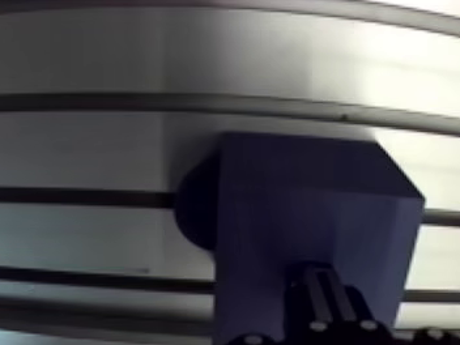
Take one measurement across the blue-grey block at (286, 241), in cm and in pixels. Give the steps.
Real span ≈ 7.3 cm
Edge pixels: (217, 239), (413, 246)
Span in the image = sqrt((413 - 217)^2 + (246 - 239)^2) = 196 px
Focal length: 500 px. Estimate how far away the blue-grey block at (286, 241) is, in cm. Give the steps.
Distance from the camera = focal length * real span / span in the image = 500 * 7.3 / 196 = 18.6 cm
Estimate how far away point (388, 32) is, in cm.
20.6
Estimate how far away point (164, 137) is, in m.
0.232
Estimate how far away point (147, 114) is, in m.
0.227
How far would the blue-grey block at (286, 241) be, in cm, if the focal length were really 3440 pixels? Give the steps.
Distance from the camera = focal length * real span / span in the image = 3440 * 7.3 / 196 = 128.1 cm
